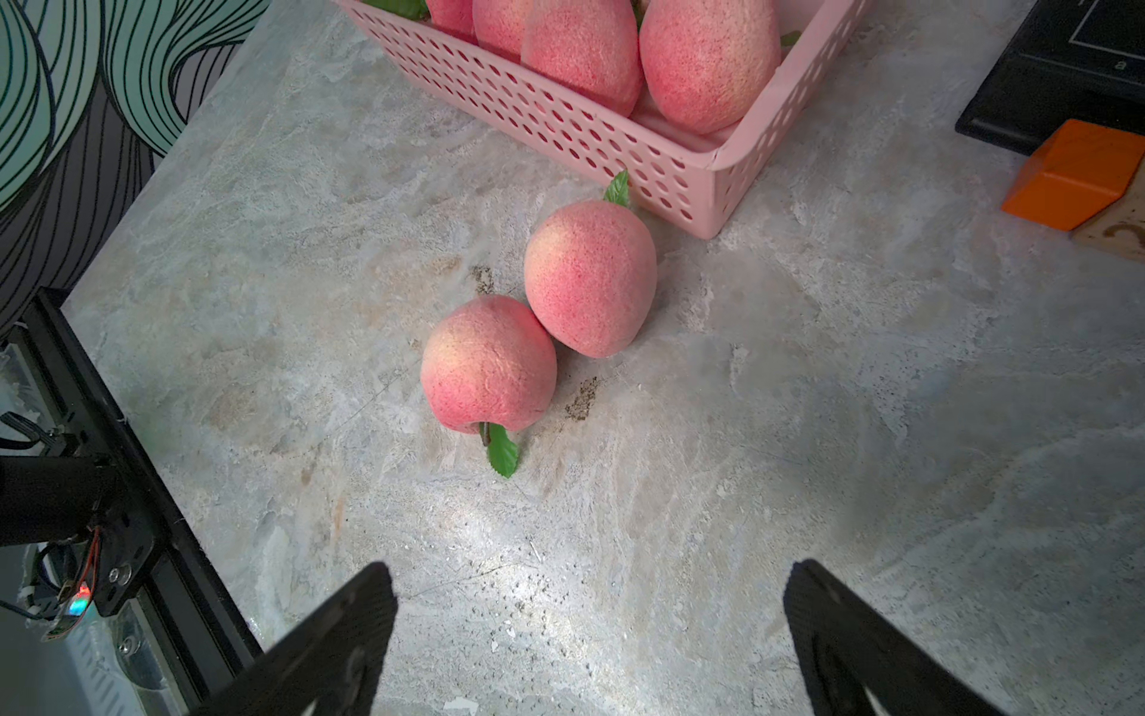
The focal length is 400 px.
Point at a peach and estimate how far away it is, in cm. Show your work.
Location: (590, 255)
Edges: (530, 240), (650, 306)
Size in pixels = √((650 - 530)² + (306 - 240)²) = 137 px
True size ≈ 7.1 cm
Depth = focal length × true size / size in pixels = 400 × 7.1 / 137 = 20.7 cm
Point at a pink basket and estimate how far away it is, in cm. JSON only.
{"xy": [693, 175], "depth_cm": 18.8}
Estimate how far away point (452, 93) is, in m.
0.317
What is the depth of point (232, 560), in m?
0.300
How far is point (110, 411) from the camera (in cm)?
38.2
